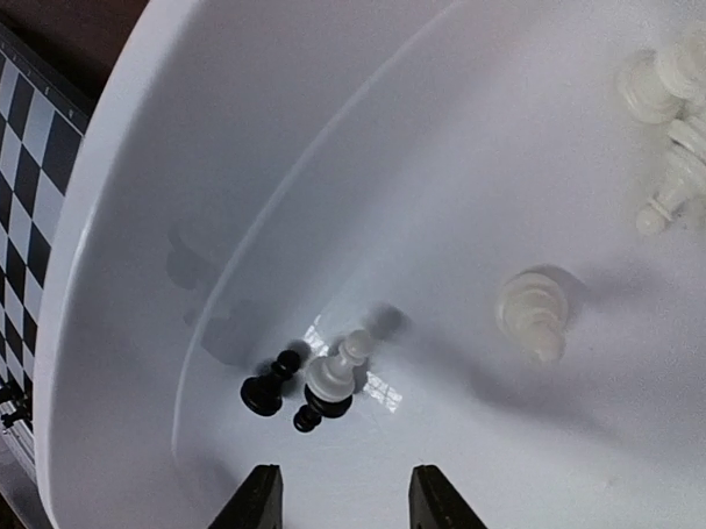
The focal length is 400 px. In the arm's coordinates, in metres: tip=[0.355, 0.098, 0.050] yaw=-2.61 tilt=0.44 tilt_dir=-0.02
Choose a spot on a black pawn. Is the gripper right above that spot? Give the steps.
Black pawn: pixel (262, 390)
Going straight down, the gripper lands at: (386, 420)
Error right in the image ≈ -0.040 m
Error up in the image ≈ 0.009 m
Image right, in the arm's axes = (cos(yaw), sin(yaw)) = (cos(-2.61), sin(-2.61)) = (-0.862, -0.507)
Image up, in the arm's axes = (-sin(yaw), cos(yaw)) = (0.507, -0.862)
Move = error right × image right + error up × image up = -0.040 × (-0.862, -0.507) + 0.009 × (0.507, -0.862) = (0.039, 0.013) m
Goal = tip + move = (0.355, 0.098) + (0.039, 0.013) = (0.394, 0.111) m
Length of the move = √(0.039² + 0.013²) = 0.041 m
Lined up (within 0.02 m)? 0.041 ≥ 0.02, so no
